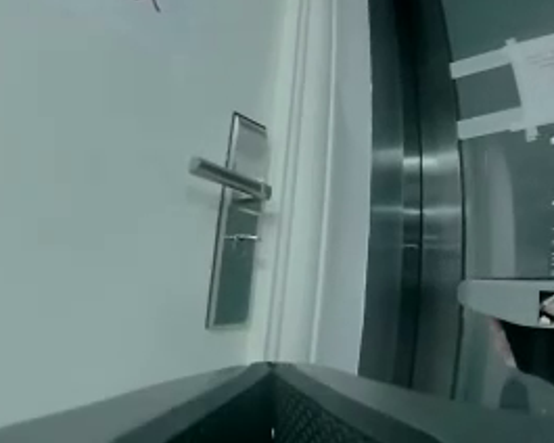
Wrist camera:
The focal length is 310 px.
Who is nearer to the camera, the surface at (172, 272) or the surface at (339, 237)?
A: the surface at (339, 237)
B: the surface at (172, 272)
B

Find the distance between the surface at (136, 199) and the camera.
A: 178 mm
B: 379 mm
B

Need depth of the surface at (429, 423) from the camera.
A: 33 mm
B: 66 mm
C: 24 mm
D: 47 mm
B

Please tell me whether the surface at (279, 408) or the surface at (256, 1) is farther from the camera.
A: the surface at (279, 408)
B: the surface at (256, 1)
B

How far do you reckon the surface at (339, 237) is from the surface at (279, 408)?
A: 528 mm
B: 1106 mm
A

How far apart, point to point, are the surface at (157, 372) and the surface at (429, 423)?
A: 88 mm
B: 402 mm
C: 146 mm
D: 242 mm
B

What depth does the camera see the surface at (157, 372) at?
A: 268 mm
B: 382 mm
B

